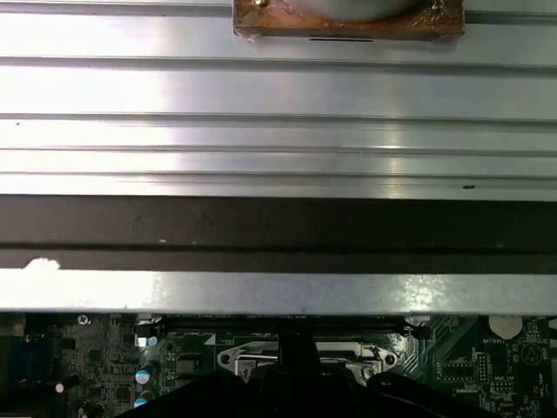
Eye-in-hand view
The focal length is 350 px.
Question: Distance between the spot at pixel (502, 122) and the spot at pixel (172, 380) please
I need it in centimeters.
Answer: I'd say 27.4 cm.

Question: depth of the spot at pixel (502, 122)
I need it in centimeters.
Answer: I'd estimate 24.2 cm.

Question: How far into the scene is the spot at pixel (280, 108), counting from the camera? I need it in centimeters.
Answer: 23.8 cm from the camera.

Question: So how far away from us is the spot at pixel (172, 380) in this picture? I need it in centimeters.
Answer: Approximately 19.4 cm.

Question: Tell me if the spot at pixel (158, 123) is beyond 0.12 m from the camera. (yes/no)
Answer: Yes.

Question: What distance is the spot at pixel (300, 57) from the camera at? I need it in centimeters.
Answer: Roughly 23.8 cm.

